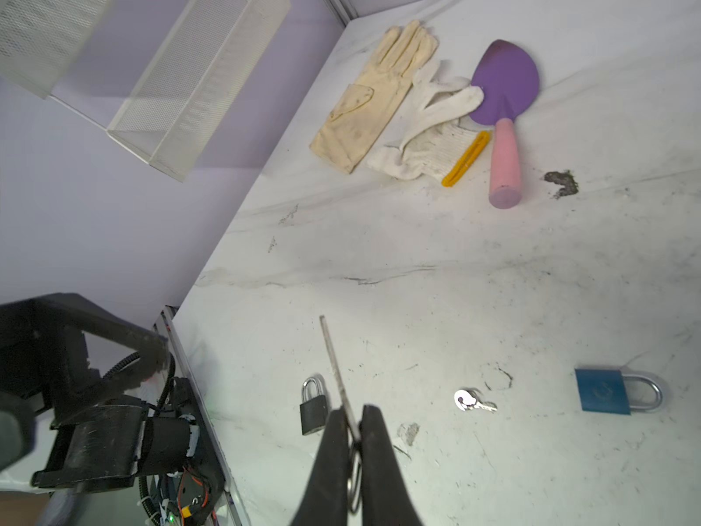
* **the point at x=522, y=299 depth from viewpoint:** 25 centimetres.
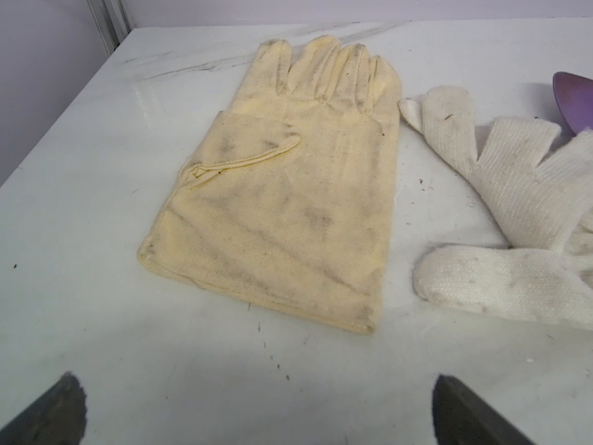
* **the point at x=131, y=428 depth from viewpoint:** 15 centimetres.
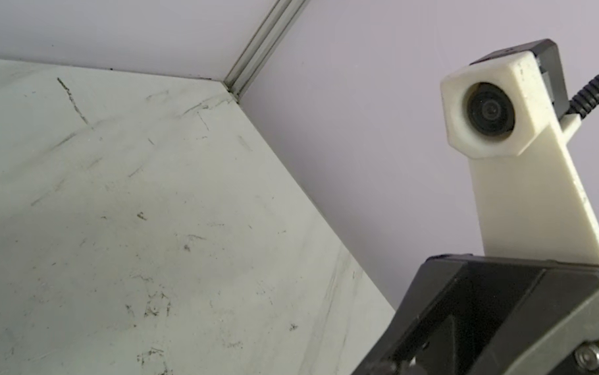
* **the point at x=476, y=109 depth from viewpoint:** 15 centimetres.
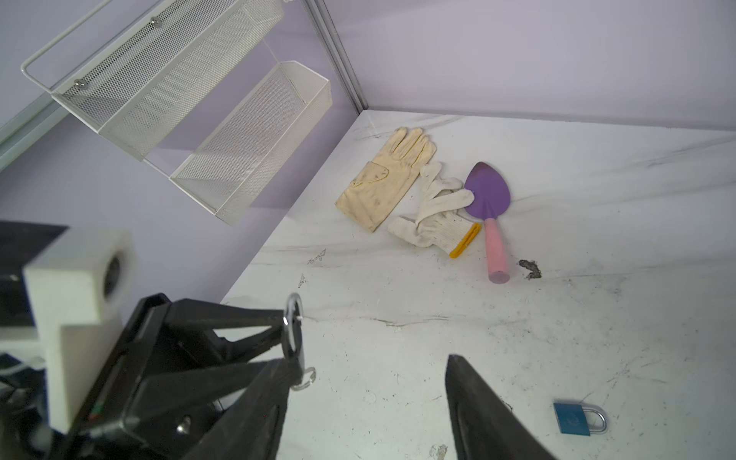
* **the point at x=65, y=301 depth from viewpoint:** 10 centimetres.
